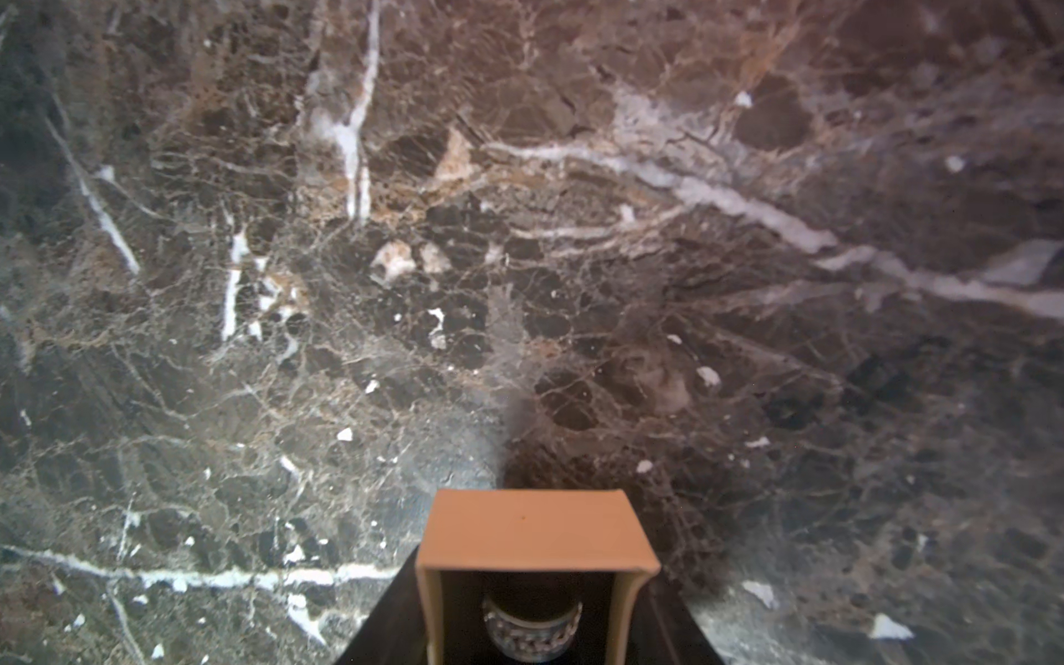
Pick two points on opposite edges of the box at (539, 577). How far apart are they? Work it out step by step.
Real span ≈ 4.7 cm
Endpoints: (416, 577), (651, 577)
Span in the image = 651 - 416 = 235 px
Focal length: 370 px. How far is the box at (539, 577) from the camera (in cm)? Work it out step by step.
Distance from the camera = focal length · real span / span in the image = 370 · 4.7 / 235 = 7.4 cm
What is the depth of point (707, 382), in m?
0.099
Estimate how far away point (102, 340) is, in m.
0.165
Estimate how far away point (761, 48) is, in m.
0.091
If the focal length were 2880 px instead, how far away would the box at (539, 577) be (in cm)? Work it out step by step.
Distance from the camera = focal length · real span / span in the image = 2880 · 4.7 / 235 = 57.6 cm
